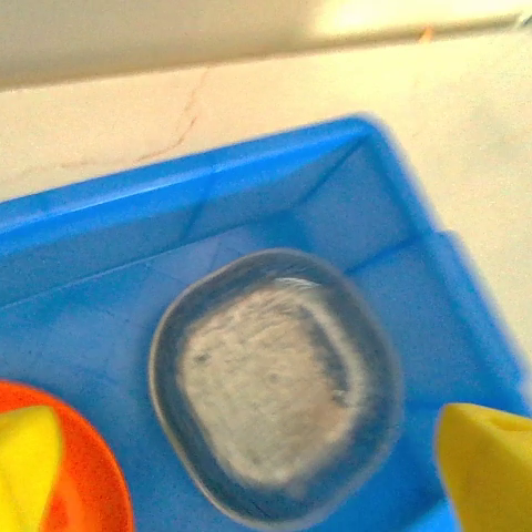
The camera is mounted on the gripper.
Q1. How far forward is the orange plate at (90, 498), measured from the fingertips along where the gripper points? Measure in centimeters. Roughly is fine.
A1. 7 cm.

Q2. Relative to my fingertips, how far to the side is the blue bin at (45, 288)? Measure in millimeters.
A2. Left: 110 mm.

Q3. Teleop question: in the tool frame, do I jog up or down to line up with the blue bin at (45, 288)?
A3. Down.

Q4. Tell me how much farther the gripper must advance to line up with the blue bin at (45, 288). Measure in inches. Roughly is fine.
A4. 6 in.

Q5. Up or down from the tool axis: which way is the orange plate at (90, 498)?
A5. Down.

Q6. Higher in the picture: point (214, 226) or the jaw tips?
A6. Point (214, 226).

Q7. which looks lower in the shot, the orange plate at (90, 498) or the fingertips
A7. The orange plate at (90, 498).

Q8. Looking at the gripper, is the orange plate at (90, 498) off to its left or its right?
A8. Left.

